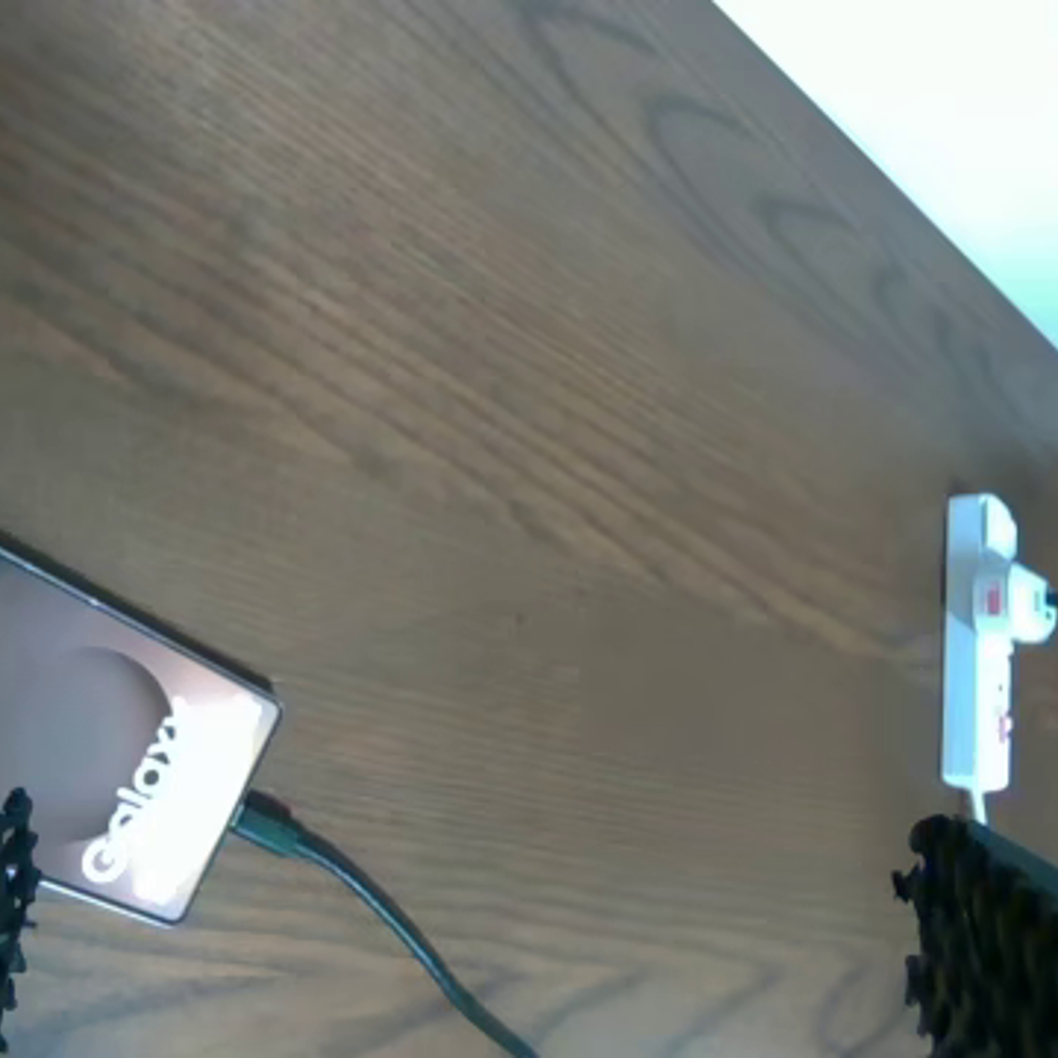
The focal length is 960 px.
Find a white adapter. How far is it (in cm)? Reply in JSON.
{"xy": [997, 612], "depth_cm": 64.2}
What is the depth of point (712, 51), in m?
0.553
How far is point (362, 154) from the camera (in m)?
0.380
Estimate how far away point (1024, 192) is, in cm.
69.3
